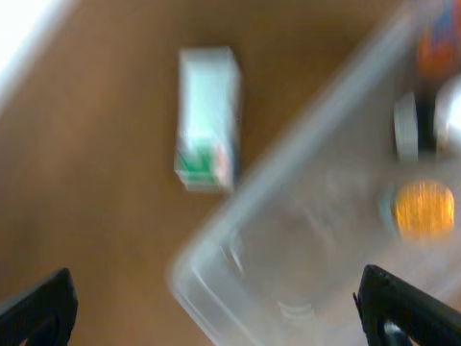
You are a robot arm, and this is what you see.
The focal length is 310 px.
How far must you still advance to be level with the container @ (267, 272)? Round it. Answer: 7 in
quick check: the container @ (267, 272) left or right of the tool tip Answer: right
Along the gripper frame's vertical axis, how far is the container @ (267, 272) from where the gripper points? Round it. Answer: down: 6 in
